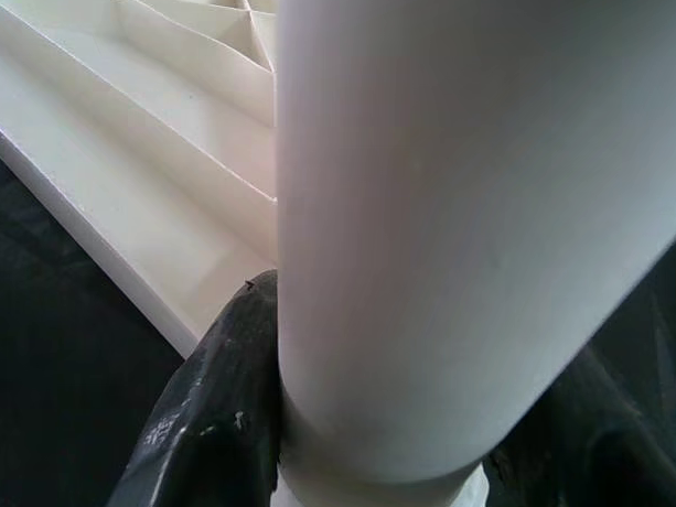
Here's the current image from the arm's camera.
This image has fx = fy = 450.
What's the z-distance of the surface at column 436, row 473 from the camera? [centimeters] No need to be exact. around 6 cm
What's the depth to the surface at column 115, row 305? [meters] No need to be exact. around 0.15 m
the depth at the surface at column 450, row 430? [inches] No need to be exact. around 2 in
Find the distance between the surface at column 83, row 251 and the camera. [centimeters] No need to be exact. around 16 cm
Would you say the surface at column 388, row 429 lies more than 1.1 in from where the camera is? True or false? true
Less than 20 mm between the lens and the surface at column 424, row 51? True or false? false
